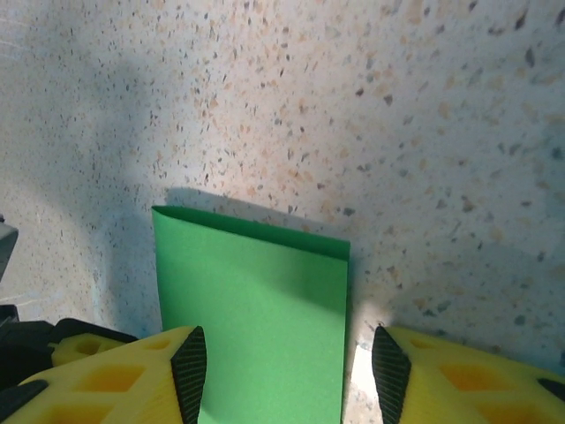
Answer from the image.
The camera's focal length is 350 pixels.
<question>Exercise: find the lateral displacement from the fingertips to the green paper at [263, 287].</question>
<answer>left by 0.9 cm</answer>
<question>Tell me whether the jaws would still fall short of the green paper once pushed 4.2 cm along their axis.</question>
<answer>no</answer>
